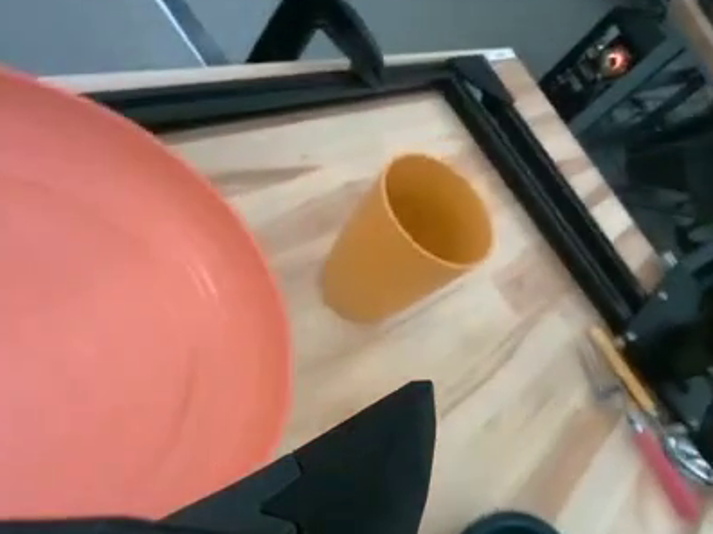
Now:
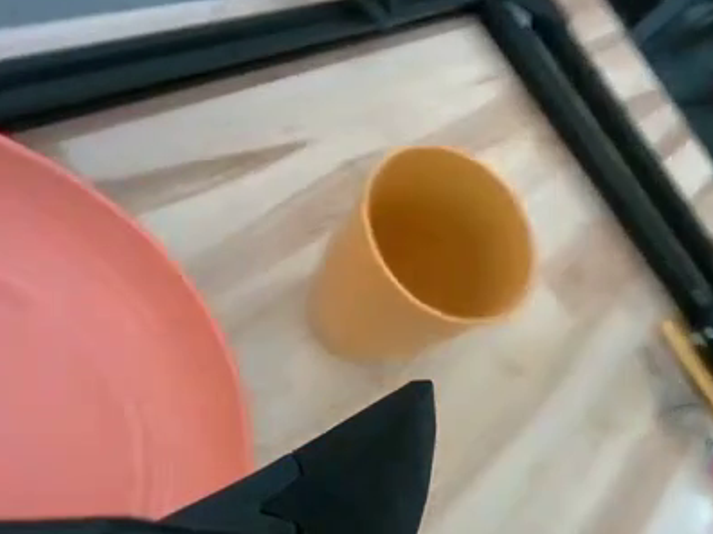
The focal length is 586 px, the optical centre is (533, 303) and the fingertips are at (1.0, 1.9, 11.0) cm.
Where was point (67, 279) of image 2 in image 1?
[168, 236]
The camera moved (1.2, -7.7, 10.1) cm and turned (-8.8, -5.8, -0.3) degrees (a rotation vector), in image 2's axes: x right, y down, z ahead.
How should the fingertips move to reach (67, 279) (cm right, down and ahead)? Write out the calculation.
In image 1: (168, 236)
Lens distortion: small
Corrected for the turn = (168, 236) rotated by (8.8, 5.8, 0.3) degrees = (237, 147)
Disparity in x = 237 - 67 = 170 px
Pixels from centre = 237 - 533 = -296 px
Depth = (focal length * move right - pixels from centre * move ahead) / disparity = (586 * 1.2 - (-296) * 10.1) / 170 = (703.2 - (-2989.6)) / 170 = 3692.8 / 170 = 21.7 cm
Right of the camera: about -17.5 cm
Down from the camera: about -0.9 cm
Offset = (right, down, depth) - fingertips = (-17.5, -0.9, 21.7) - (1.0, 1.9, 11.0) = (-18.5, -2.8, 10.7) cm
If I closed now, would that point be between the fingertips? no
